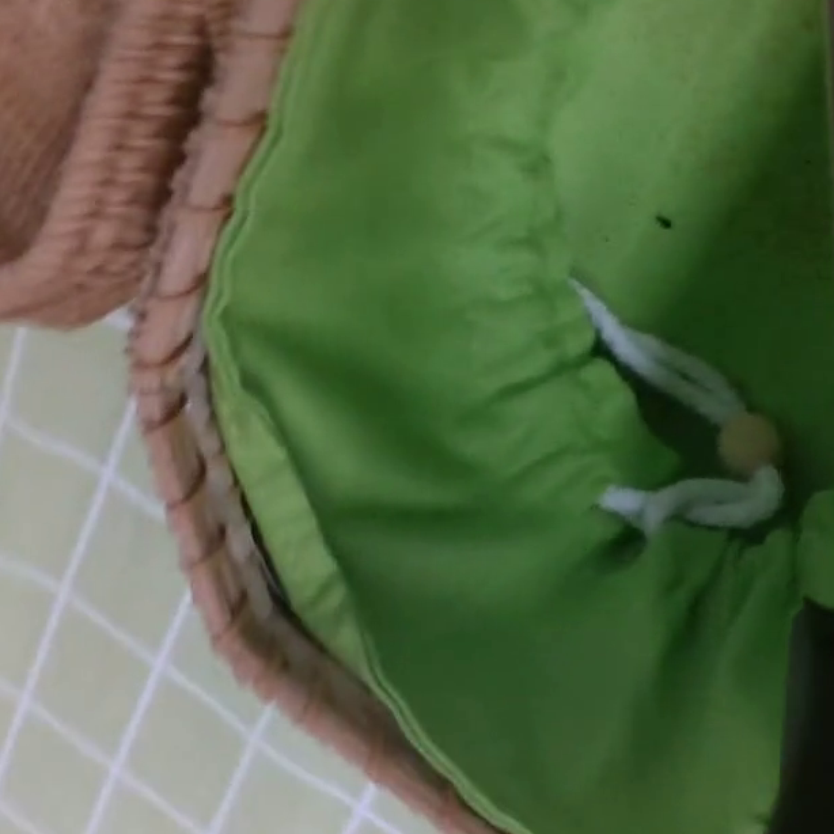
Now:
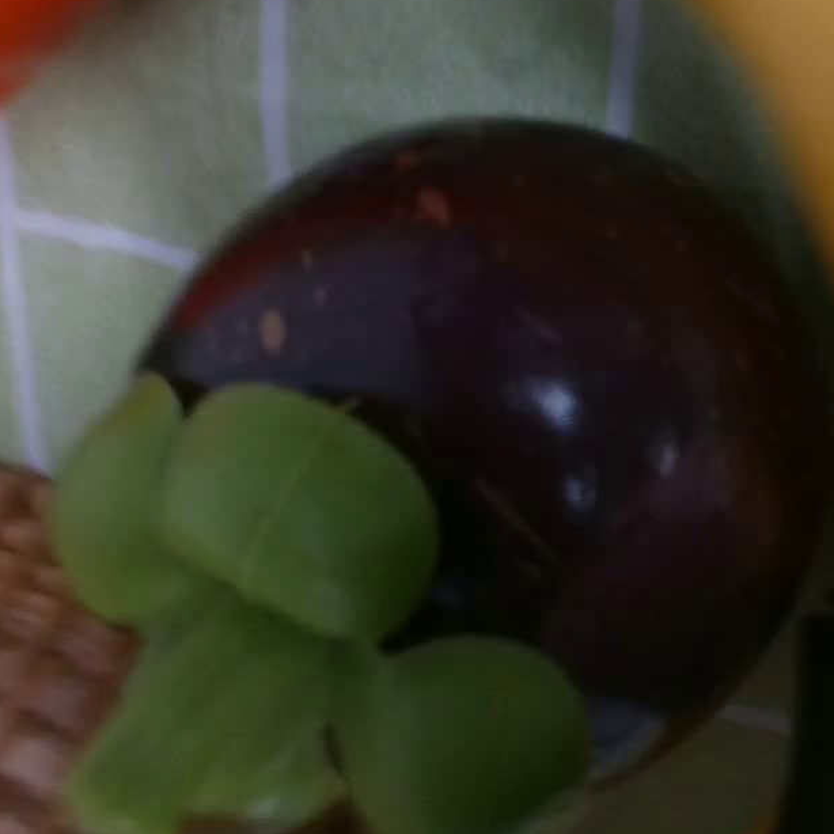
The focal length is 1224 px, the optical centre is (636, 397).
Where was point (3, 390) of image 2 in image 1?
out of view
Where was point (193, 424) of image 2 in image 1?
out of view
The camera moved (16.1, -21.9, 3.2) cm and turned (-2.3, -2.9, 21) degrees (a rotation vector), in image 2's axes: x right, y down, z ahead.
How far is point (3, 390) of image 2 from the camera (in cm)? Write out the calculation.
Match in image 1: out of view, so can't triangulate
Estimated depth ≈ 16.7 cm
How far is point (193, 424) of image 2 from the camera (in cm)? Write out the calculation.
Match in image 1: out of view, so can't triangulate
Estimated depth ≈ 9.0 cm
